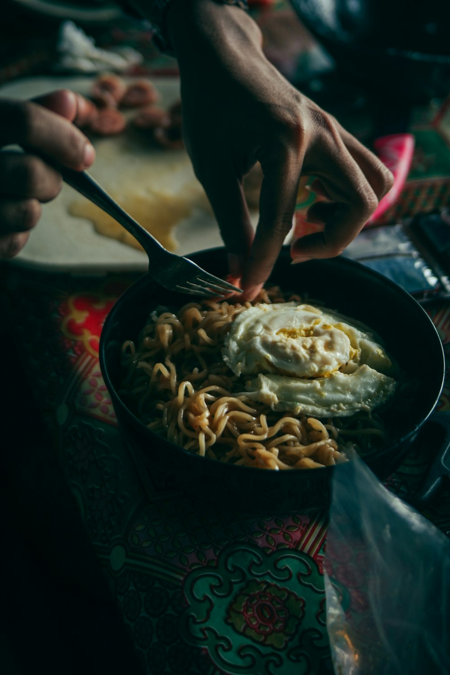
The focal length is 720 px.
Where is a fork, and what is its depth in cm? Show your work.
Position in the image: (156, 253)
Edges: (45, 157), (223, 296)
Size in pixels = √((223 - 45)² + (296 - 157)²) = 226 px
True size ≈ 12.3 cm
Depth = focal length · true size / size in pixels = 720 · 12.3 / 226 = 39.2 cm
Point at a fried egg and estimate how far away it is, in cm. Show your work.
Position in the image: (308, 360)
Edges: (226, 336), (394, 384)
Size in pixels = √((394 - 226)² + (384 - 336)²) = 175 px
True size ≈ 9.3 cm
Depth = focal length · true size / size in pixels = 720 · 9.3 / 175 = 38.3 cm
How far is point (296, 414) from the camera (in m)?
0.37
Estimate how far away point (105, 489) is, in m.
0.38
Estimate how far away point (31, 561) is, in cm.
43.8
